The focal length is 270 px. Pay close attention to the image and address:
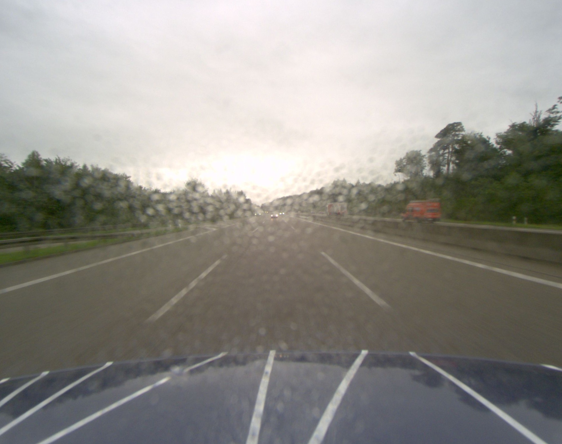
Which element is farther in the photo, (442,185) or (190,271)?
(442,185)

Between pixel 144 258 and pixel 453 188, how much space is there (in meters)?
75.9

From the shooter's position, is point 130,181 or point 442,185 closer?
point 130,181

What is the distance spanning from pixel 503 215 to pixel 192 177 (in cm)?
5688

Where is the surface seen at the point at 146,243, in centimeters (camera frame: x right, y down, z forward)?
(-797, 125, 1593)

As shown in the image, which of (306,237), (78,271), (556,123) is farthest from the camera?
(556,123)

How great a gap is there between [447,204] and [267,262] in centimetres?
2951

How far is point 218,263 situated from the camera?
29.8ft

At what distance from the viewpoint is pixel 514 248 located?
28.7 ft

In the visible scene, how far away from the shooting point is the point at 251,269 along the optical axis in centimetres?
804

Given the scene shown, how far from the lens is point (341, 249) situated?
37.6 ft

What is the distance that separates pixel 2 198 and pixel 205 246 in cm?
3591

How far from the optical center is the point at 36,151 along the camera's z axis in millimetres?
43614

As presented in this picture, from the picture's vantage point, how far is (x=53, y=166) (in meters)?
39.3

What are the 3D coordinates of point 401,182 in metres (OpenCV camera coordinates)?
(34.95, -11.57, 79.95)

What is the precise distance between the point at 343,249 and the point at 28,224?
40.7 meters

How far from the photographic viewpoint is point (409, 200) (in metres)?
73.3

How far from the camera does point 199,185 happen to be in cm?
5885

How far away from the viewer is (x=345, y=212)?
74.7 m

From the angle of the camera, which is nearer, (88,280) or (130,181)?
(88,280)

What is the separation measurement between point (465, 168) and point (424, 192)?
18.1m

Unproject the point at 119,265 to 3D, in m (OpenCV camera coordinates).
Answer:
(-5.47, 1.45, 9.05)

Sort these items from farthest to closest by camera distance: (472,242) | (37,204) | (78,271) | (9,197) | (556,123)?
(556,123) → (37,204) → (9,197) → (472,242) → (78,271)
